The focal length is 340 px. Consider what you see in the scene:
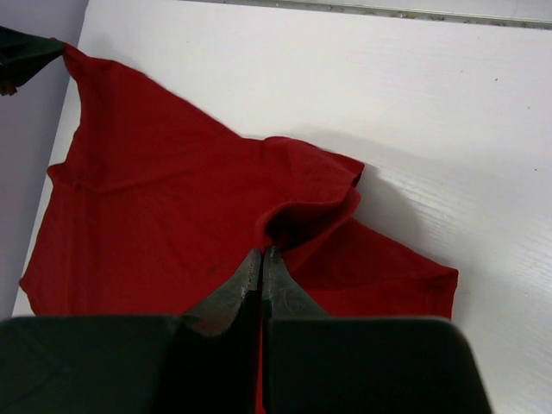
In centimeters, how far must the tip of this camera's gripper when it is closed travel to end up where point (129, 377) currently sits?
11.9

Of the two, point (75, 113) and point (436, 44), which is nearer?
point (436, 44)

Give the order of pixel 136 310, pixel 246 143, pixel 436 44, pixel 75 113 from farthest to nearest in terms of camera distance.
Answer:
pixel 75 113 > pixel 136 310 > pixel 246 143 > pixel 436 44

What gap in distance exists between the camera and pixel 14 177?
2.047 feet

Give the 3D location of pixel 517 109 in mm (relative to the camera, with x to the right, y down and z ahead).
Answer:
(165, -69, 232)

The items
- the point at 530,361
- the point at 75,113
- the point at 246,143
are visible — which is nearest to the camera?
the point at 530,361

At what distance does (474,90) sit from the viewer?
0.247m

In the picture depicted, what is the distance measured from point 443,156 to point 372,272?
4.11 inches

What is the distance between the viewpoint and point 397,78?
0.918 feet

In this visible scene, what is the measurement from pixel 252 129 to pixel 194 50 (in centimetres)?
15.2

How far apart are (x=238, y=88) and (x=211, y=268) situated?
20.1 cm

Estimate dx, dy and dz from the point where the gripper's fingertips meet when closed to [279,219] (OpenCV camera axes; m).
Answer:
(0.006, -0.014, 0.041)

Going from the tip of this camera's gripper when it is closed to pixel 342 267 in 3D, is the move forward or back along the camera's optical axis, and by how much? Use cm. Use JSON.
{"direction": "forward", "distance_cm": 13.3}

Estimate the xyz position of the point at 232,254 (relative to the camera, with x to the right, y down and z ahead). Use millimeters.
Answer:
(-47, 46, 357)

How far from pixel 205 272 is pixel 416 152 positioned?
24.7 centimetres

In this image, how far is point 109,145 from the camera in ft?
1.640

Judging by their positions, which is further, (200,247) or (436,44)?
(200,247)

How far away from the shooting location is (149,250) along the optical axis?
440 millimetres

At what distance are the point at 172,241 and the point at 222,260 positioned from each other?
87mm

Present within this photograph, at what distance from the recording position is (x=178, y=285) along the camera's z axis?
40.3 centimetres

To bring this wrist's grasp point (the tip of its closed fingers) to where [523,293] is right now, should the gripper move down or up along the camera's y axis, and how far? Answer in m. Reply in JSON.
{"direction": "down", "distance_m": 0.036}

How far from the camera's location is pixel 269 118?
0.350 m

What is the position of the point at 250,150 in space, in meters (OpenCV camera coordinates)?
(-0.028, -0.061, 0.353)

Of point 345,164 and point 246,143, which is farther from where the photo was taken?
point 246,143

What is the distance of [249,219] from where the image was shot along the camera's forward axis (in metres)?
0.346

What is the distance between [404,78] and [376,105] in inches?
1.15

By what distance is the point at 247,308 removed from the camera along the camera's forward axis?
84mm
